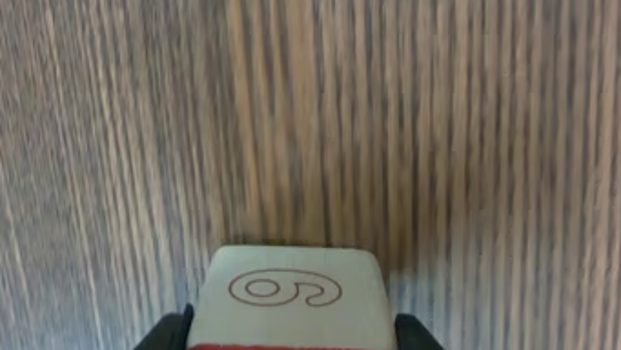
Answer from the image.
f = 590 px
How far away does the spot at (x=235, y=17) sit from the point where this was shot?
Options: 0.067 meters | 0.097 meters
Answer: 0.097 meters
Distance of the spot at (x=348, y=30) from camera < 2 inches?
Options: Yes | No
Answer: No
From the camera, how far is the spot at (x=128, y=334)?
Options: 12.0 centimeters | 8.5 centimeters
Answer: 12.0 centimeters
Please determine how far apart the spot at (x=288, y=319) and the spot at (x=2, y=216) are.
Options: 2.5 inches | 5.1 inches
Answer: 2.5 inches
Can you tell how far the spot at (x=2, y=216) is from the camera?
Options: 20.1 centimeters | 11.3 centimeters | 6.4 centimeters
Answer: 11.3 centimeters
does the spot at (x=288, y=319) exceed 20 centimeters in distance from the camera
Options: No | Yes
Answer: No
